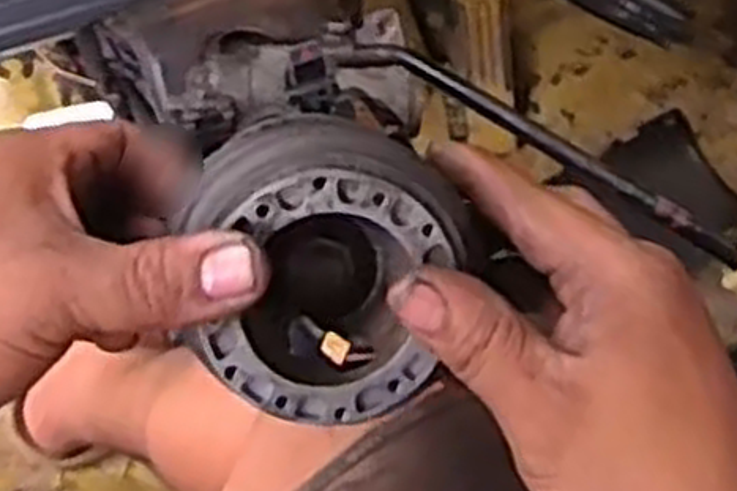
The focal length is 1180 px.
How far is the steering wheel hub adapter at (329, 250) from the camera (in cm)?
38.9
